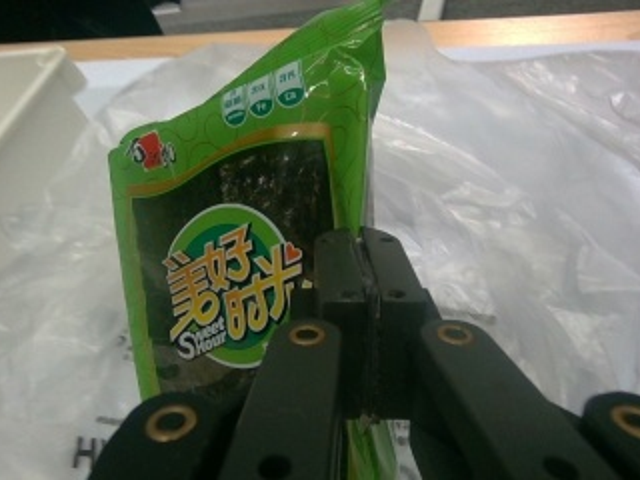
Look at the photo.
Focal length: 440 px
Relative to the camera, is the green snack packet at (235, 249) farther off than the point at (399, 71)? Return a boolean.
False
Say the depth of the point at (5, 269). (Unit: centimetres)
Around 25.3 cm.
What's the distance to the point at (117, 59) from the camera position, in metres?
Approximately 0.445 m.
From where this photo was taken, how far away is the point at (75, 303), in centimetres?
23.7 cm.
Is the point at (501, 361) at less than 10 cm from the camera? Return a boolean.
True
